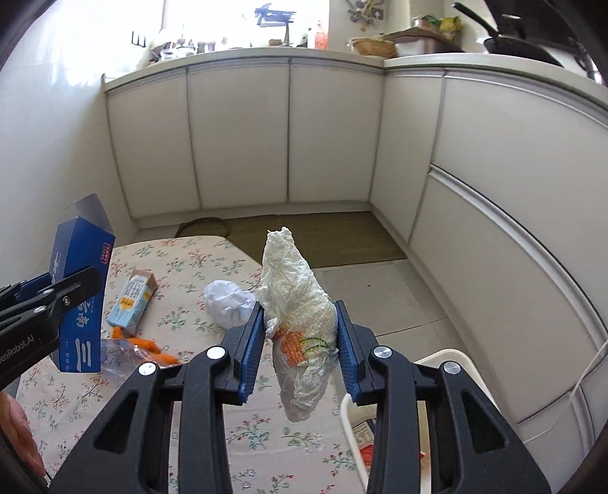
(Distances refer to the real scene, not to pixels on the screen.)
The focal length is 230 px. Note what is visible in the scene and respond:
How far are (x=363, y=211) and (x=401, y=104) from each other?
585mm

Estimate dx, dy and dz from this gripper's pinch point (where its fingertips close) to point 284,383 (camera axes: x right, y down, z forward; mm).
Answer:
(-8, 25, -32)

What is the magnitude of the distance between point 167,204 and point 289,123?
0.651 meters

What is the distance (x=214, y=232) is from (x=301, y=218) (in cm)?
40.6

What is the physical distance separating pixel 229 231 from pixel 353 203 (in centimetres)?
60.3

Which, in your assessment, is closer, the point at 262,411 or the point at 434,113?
the point at 262,411

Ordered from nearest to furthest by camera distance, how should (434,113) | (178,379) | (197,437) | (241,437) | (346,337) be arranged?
(197,437) < (178,379) < (346,337) < (241,437) < (434,113)

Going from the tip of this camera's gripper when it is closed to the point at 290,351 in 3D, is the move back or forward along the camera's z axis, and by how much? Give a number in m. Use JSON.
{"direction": "back", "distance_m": 0.034}

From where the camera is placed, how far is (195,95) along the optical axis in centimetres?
68.9

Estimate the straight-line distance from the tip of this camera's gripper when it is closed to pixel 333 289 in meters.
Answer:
0.636

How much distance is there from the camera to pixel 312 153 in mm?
927

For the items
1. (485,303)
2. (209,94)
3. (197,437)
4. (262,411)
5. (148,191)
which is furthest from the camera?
(148,191)

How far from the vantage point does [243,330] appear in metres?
0.091

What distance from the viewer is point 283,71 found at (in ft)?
2.287

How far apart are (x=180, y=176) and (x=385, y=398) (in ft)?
3.445

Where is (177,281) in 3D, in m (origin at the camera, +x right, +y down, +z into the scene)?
(-0.226, 0.055, 0.391)

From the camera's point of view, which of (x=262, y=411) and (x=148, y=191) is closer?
(x=262, y=411)

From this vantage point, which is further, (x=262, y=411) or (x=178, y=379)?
(x=262, y=411)

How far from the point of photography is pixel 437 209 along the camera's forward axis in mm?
620

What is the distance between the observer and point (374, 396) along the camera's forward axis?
0.201 feet

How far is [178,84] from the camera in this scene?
640 millimetres

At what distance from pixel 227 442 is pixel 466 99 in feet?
2.718

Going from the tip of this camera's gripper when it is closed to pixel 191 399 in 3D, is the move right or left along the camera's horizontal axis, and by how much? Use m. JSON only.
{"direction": "left", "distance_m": 0.031}

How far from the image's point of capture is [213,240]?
499mm

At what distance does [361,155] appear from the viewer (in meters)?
0.957

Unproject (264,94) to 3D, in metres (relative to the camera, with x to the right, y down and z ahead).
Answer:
(-0.133, -0.597, 0.744)

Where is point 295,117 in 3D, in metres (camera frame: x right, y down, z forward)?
(-0.015, -0.530, 0.820)
